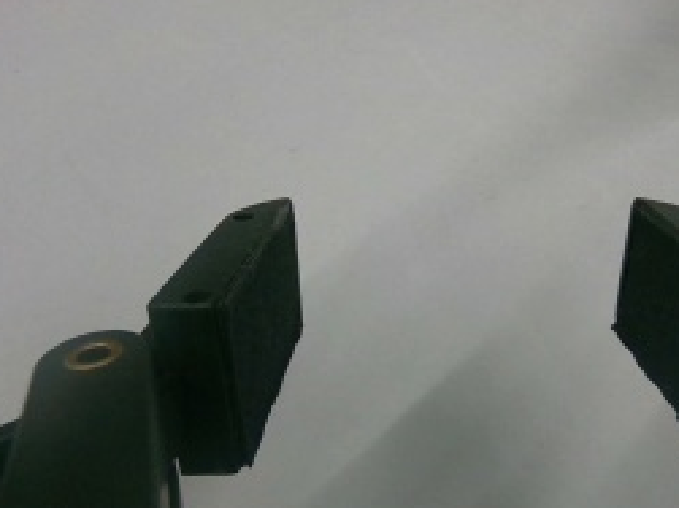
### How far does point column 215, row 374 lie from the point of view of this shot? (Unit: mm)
Depth: 76 mm.

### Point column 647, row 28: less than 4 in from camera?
No.

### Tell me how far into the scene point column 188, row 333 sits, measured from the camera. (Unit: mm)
Roughly 75 mm from the viewpoint.

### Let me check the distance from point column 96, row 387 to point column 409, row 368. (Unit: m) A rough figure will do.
I'd say 0.08 m.

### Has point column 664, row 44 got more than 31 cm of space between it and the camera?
No.

